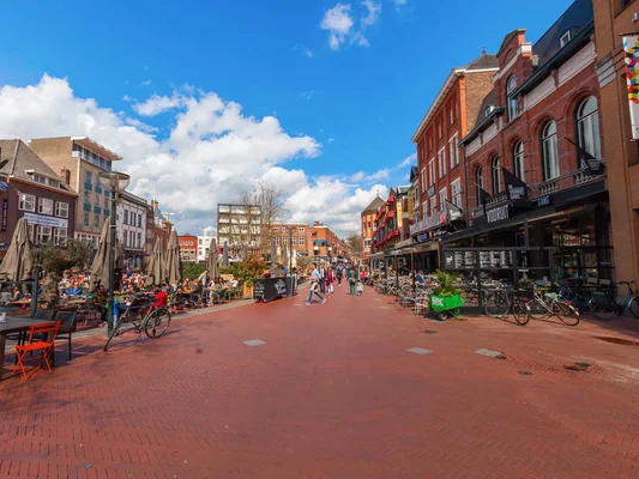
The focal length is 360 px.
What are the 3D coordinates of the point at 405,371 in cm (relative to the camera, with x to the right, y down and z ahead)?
(140, 216, 597)

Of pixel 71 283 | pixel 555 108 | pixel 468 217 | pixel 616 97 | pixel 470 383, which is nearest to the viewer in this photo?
pixel 470 383

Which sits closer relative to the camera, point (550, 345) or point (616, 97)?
point (550, 345)

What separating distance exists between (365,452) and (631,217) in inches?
479

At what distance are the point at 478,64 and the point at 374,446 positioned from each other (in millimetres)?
28331

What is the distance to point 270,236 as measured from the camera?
37.9 metres

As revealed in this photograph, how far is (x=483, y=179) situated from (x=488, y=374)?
18.5 metres

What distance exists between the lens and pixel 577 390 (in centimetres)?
499

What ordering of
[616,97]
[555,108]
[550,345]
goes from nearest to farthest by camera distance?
1. [550,345]
2. [616,97]
3. [555,108]

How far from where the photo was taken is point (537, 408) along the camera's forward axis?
14.5 ft

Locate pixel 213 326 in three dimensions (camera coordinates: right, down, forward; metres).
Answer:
(-3.10, 2.55, 10.62)

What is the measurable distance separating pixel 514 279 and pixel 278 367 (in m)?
8.82

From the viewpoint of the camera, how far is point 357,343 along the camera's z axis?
8211 millimetres

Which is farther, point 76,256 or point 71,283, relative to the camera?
point 76,256

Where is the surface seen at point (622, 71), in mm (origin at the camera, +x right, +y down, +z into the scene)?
(9354, -5198, 11502)

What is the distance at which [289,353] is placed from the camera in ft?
23.7

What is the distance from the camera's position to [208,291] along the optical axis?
53.4 ft

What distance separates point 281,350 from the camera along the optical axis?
7528mm

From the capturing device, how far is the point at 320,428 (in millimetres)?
3907

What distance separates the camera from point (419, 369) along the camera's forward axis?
20.0ft

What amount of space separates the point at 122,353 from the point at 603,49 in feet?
55.1

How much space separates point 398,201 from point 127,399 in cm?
4336

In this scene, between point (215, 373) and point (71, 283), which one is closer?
point (215, 373)
